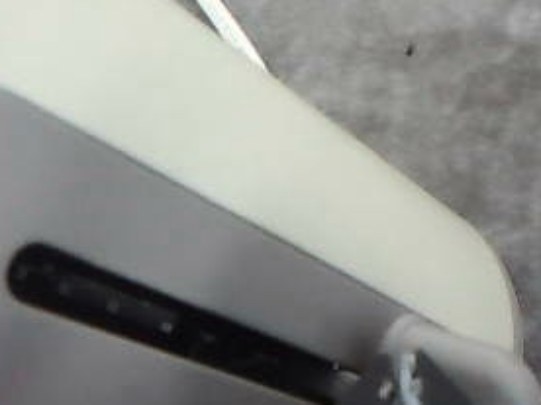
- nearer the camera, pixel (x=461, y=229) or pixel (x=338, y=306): pixel (x=338, y=306)
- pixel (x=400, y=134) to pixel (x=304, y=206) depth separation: 12.6 centimeters
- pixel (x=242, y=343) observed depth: 13.1 centimeters
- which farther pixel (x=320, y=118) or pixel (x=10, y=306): pixel (x=320, y=118)
